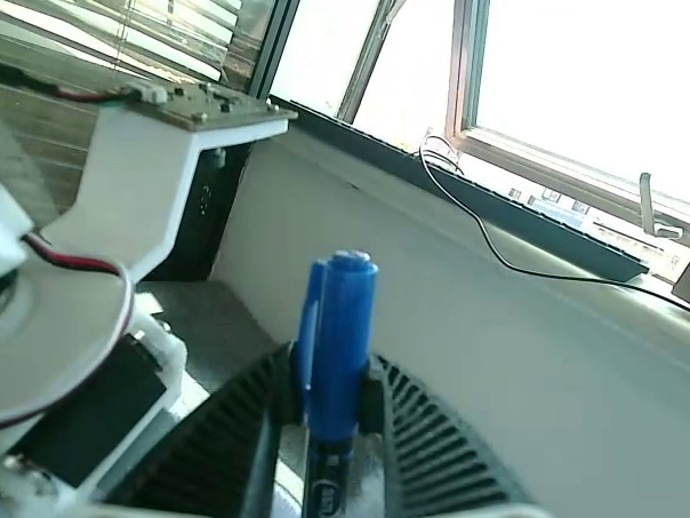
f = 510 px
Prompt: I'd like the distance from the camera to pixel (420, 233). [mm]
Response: 492 mm or so.

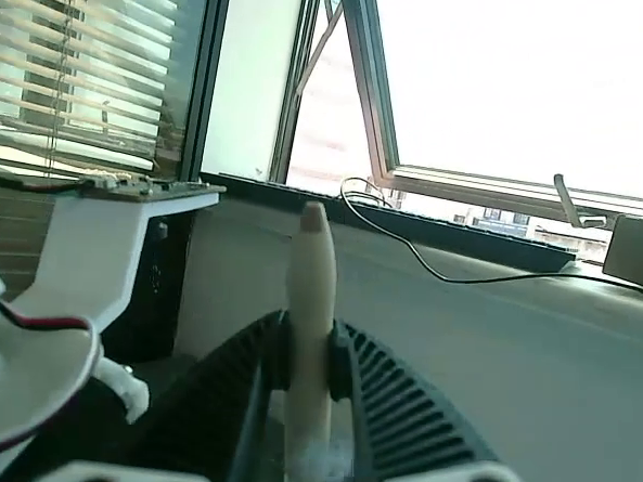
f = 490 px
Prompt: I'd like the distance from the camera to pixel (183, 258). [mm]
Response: 680 mm or so.

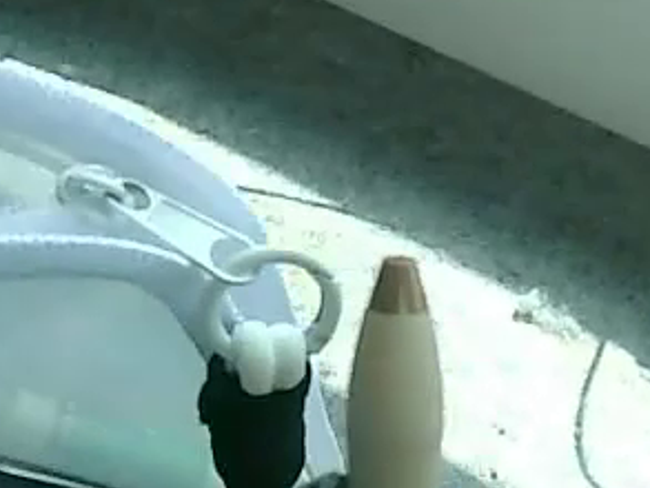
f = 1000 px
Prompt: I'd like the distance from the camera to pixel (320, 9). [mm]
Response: 542 mm or so.

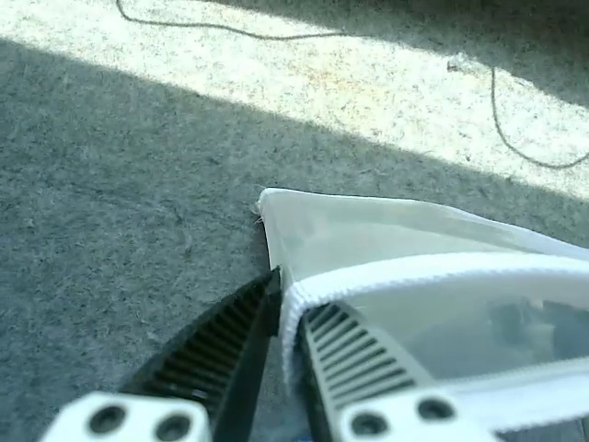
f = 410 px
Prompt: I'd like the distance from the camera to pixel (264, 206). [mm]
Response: 298 mm or so.

